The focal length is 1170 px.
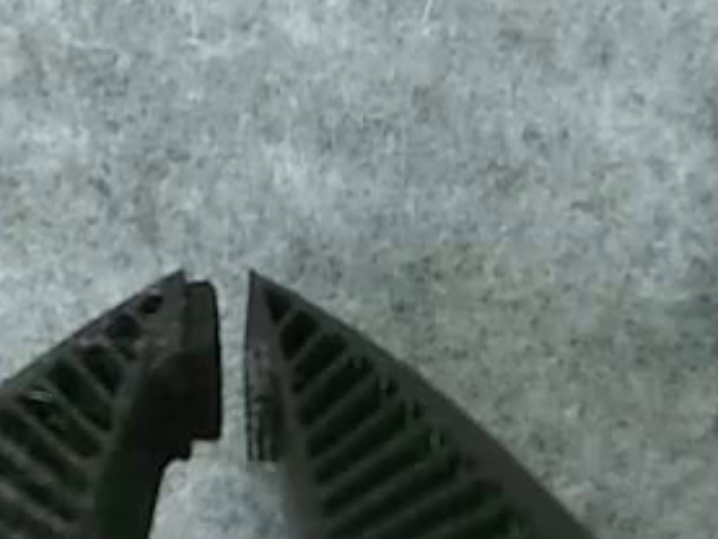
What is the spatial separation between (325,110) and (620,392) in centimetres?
4.8

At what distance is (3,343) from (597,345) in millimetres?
70

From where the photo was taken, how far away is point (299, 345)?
12.6cm

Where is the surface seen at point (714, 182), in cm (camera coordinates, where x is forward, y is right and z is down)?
(14.1, 4.1, -1.0)

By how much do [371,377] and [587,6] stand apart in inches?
2.13

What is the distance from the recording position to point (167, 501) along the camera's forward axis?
0.14 metres

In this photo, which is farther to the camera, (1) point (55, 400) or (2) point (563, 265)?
(2) point (563, 265)

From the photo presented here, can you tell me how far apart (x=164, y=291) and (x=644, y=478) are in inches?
2.38

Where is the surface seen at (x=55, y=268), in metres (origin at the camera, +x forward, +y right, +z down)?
(0.137, -0.036, 0.000)

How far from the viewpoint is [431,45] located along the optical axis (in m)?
0.14

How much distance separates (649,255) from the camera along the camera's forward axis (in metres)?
0.14

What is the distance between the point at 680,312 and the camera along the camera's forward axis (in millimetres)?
142

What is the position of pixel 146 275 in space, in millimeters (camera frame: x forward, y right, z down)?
(138, -25, 1)

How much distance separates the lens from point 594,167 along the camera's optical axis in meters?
0.14

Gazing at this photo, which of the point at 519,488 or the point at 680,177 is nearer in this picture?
the point at 519,488

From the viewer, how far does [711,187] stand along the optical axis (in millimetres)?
141

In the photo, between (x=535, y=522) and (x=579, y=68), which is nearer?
(x=535, y=522)

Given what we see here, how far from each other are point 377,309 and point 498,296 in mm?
14

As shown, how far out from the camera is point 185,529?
0.14 m

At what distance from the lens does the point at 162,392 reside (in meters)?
0.12

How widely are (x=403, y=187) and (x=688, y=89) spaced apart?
0.04 m
